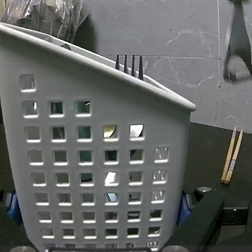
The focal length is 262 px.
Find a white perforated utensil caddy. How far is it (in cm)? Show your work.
Position in the image: (93, 153)
Opposite edges: (6, 138), (189, 135)
Size in the image = sqrt((189 - 6)**2 + (138 - 135)**2) = 183 px
Physical size ~ 6.8 cm
Depth = focal length * physical size / size in the image = 262 * 6.8 / 183 = 9.7 cm
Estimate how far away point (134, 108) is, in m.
0.09
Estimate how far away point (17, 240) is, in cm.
6.6
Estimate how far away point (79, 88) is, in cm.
8.7
